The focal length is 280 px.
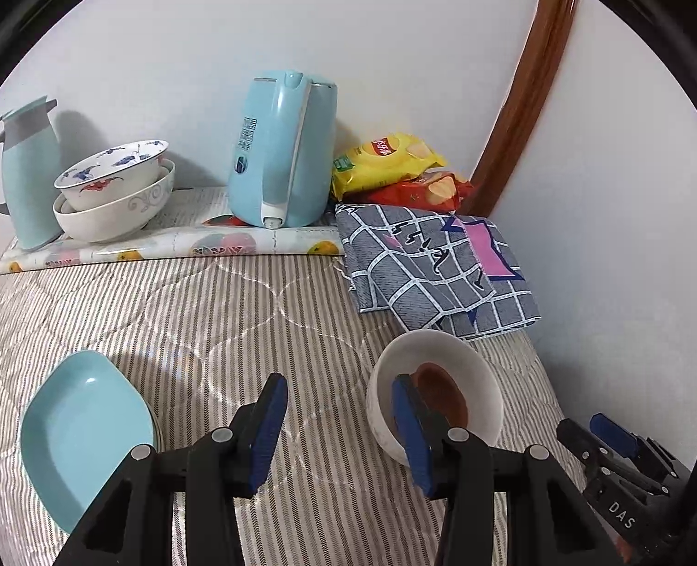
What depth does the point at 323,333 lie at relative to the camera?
0.280m

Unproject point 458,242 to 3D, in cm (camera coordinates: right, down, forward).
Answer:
(14.7, -5.7, 35.7)

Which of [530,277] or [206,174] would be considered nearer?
[206,174]

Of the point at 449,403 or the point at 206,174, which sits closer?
the point at 449,403

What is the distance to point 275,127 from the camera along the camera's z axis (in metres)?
0.232

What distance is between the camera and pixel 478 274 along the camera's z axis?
351 mm

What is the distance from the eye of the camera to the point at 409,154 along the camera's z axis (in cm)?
39.3

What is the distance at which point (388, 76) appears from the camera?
1.252 ft

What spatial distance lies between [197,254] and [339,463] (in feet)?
0.886

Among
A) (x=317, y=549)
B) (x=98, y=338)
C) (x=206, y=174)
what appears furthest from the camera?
(x=206, y=174)

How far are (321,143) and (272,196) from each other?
9.5cm

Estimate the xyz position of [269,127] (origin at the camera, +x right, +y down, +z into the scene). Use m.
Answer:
(-0.073, -0.151, 0.235)

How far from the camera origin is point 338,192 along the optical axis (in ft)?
1.317

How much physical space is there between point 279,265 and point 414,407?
0.273 m

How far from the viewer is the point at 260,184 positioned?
12.24 inches

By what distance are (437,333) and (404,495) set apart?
14.5 centimetres

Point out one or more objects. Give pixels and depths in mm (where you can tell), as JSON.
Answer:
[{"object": "blue kettle", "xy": [284, 150], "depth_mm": 243}, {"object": "folded checked cloth", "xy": [436, 265], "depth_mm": 338}, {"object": "light blue plate", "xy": [82, 431]}, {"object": "white bowl", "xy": [436, 353], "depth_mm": 244}, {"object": "blue jug", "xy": [26, 173]}]

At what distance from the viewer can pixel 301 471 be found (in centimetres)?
18.2
